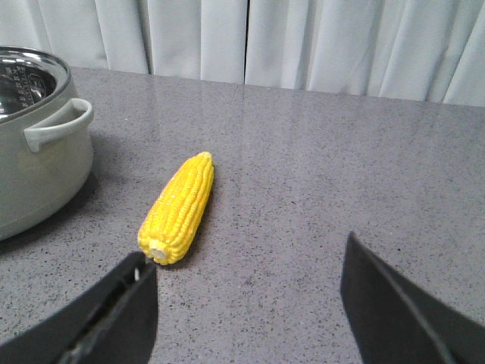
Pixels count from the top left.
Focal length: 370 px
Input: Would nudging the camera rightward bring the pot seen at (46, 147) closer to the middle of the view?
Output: No.
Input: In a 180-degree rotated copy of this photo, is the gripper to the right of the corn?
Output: No.
